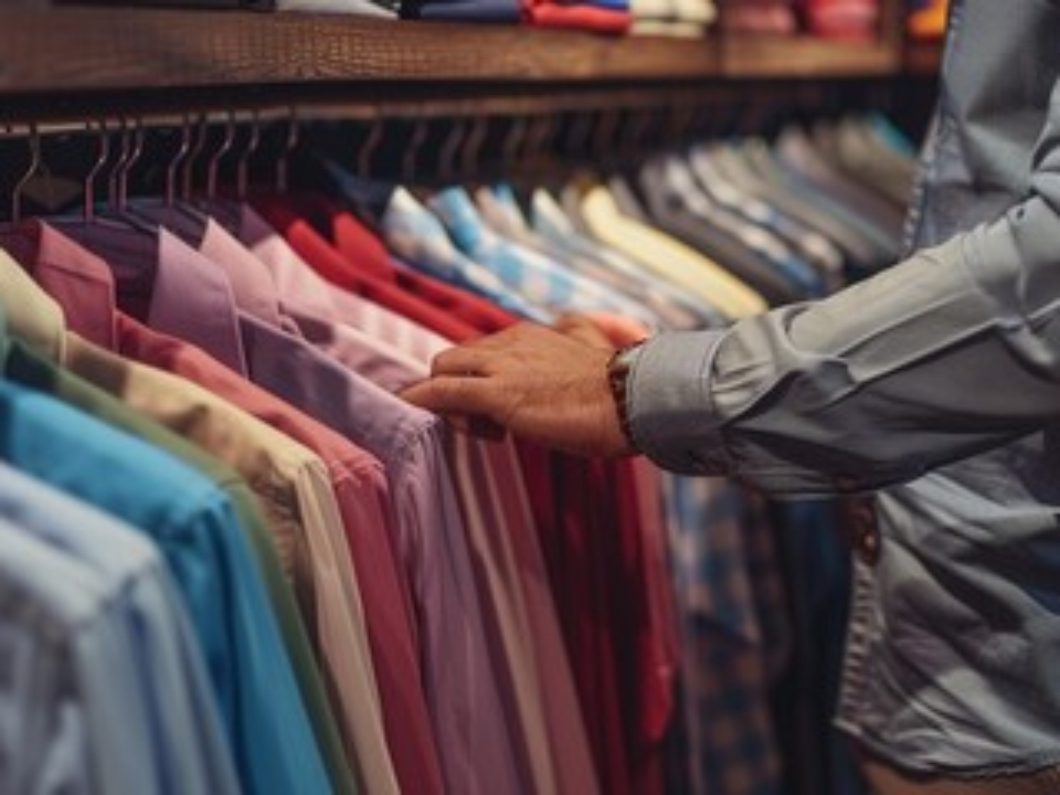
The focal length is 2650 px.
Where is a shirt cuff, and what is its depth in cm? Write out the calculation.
Position in the image: (677, 402)
Edges: (667, 336), (687, 472)
Apparent size = √((687 - 667)² + (472 - 336)²) = 137 px
Real size ≈ 8.6 cm
Depth = focal length · real size / apparent size = 2650 · 8.6 / 137 = 166.4 cm
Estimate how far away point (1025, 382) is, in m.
1.585
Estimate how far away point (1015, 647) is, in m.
1.817
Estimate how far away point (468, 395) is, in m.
1.710
